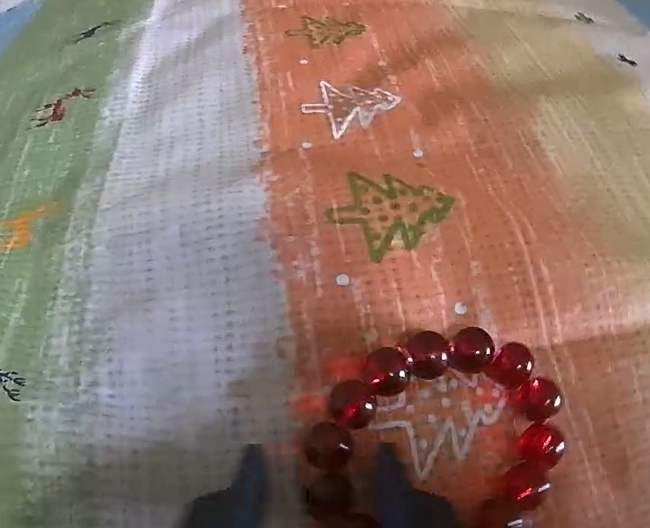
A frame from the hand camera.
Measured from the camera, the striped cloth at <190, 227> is 154 mm away.
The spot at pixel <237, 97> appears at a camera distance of 196 mm.
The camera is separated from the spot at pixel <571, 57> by 226 mm.
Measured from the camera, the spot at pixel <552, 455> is 108 mm away.
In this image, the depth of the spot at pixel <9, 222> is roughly 159 mm.
